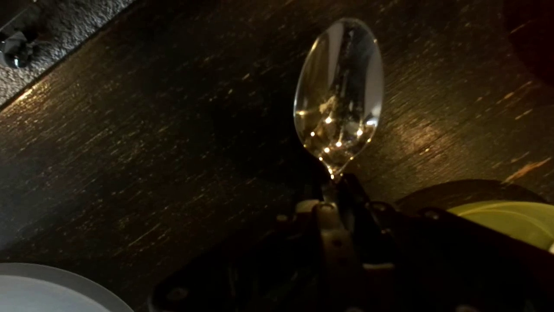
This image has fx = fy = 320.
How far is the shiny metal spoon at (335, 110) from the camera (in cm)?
15.0
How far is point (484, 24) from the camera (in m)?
0.172
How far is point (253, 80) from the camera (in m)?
0.174
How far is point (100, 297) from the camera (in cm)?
20.2
